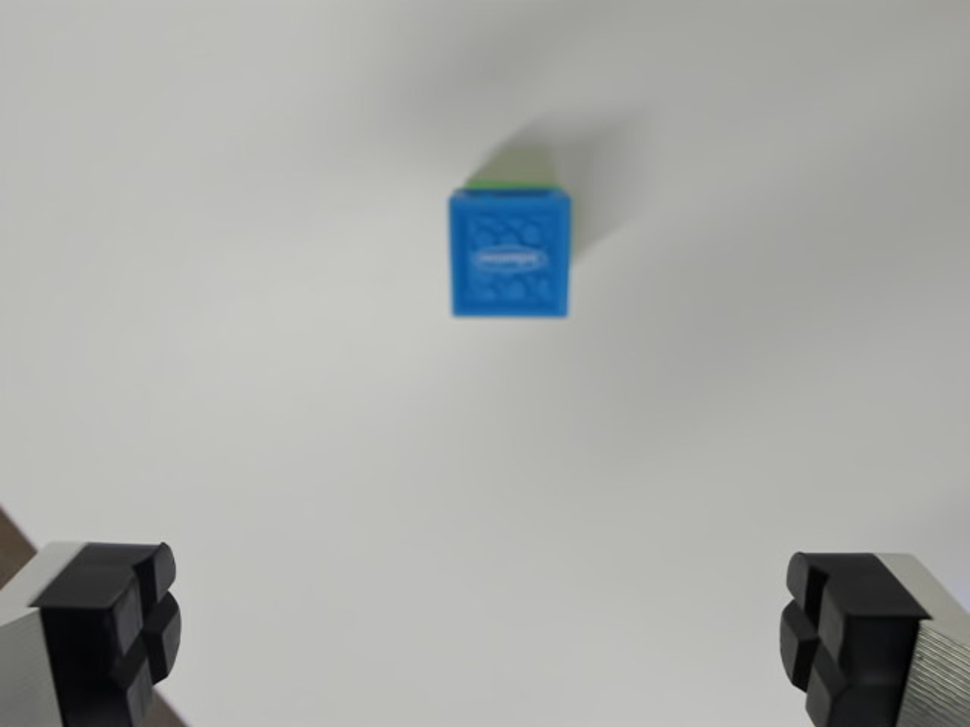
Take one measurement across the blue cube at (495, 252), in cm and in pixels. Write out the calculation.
Actual size ~ 5.2 cm
Edges: (452, 252), (569, 252)
Size in the image = 569 - 452 = 117 px
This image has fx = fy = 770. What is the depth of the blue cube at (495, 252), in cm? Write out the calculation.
Depth = focal length * actual size / size in the image = 770 * 5.2 / 117 = 34.2 cm
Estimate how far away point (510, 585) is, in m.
0.518
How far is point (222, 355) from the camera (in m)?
0.471
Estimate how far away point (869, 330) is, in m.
0.456
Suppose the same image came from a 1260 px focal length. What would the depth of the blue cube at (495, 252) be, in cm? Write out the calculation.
Depth = focal length * actual size / size in the image = 1260 * 5.2 / 117 = 56.0 cm
